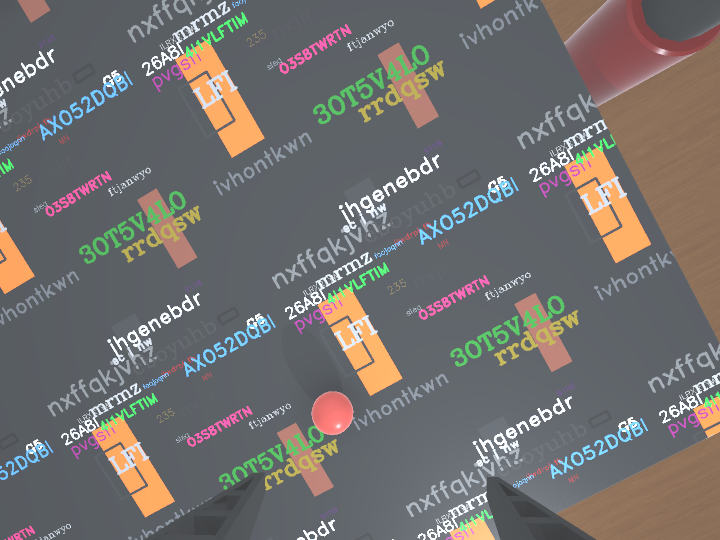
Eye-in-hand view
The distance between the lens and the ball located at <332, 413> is 42 cm.
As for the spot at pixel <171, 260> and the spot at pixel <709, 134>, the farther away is the spot at pixel <709, 134>.
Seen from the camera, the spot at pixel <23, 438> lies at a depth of 47 cm.
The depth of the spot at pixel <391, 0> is 42 cm.
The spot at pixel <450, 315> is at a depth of 45 cm.
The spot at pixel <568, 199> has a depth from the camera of 43 cm.
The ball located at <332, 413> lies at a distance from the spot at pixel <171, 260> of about 22 cm.
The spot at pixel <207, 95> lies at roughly 44 cm from the camera.
